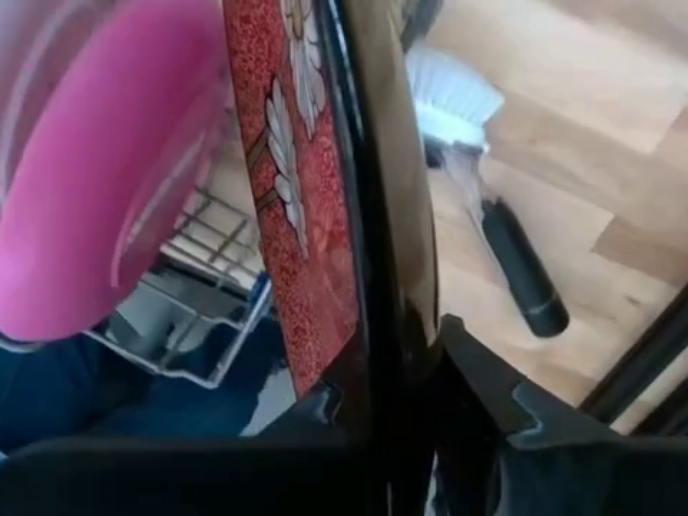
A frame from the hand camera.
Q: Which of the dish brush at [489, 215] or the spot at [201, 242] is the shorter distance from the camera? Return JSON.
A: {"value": "dish brush at [489, 215]"}
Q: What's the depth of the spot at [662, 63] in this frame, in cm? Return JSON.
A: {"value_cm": 27.7}
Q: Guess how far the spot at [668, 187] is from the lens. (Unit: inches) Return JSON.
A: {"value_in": 12.2}
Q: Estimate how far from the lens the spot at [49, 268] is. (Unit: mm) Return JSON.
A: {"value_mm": 187}
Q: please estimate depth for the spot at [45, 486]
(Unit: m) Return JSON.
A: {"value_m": 0.036}
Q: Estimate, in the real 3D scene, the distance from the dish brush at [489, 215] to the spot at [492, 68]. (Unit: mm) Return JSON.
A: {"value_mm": 99}
